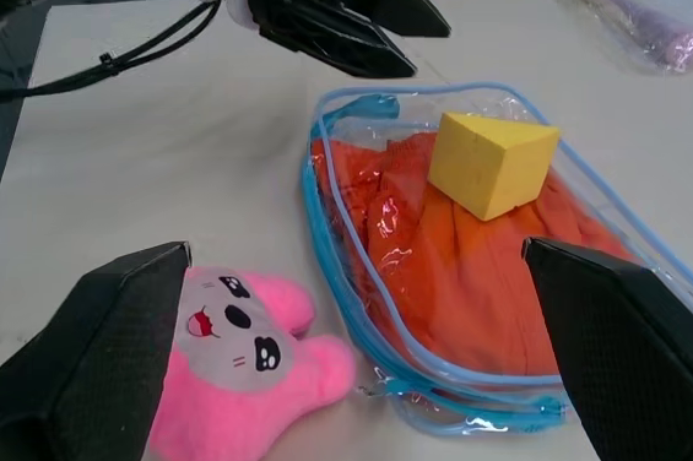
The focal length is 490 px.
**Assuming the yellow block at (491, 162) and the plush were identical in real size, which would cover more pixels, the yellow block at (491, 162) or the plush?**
The plush

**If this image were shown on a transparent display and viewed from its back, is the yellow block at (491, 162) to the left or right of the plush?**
Left

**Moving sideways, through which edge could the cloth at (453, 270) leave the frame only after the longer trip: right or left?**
Left

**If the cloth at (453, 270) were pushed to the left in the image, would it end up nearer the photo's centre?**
Yes

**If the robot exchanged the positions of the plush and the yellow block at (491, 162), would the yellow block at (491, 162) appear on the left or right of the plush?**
Left

